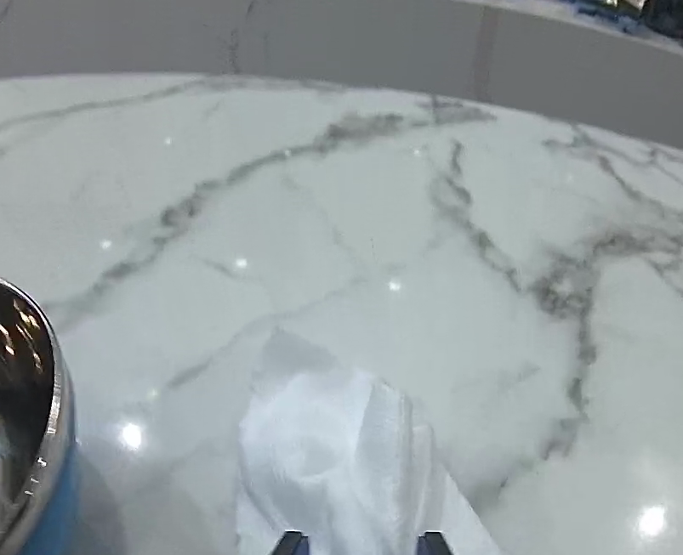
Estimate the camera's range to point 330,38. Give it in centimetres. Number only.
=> 138.1
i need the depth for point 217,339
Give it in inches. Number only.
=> 10.4
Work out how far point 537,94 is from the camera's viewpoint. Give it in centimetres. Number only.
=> 136.6
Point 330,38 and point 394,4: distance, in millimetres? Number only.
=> 163
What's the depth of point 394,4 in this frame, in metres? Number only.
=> 1.314
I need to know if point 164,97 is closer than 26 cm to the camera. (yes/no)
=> No.
